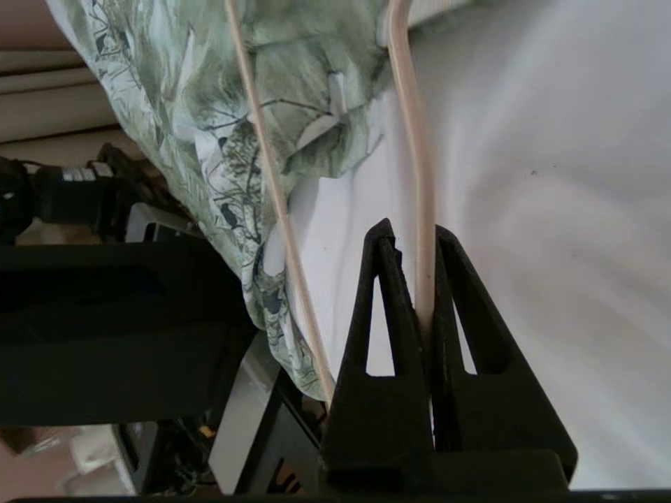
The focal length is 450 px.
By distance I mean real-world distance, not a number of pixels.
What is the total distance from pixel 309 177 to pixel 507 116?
0.122m

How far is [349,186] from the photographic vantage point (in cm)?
19.1

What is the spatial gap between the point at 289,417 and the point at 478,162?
316 mm

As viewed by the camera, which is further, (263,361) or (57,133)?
(57,133)

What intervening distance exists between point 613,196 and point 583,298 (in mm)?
27

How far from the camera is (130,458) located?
1.852 ft

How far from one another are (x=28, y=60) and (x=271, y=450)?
1170 mm

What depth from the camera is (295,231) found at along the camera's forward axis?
244 millimetres

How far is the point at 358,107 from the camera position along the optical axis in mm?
169

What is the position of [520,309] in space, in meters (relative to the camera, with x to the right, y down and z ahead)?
(0.053, 0.016, 0.124)

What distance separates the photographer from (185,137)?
291mm

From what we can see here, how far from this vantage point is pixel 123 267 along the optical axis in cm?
47.0

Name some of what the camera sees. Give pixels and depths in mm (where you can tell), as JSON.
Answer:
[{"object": "shirt", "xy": [208, 104], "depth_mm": 245}, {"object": "hanger", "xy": [411, 140]}]

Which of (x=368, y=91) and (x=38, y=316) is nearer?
(x=368, y=91)

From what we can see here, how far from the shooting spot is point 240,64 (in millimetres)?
209

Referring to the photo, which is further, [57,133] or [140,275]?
[57,133]

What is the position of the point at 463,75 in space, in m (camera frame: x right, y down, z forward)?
(0.034, -0.048, 0.119)

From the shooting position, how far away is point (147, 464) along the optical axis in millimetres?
524
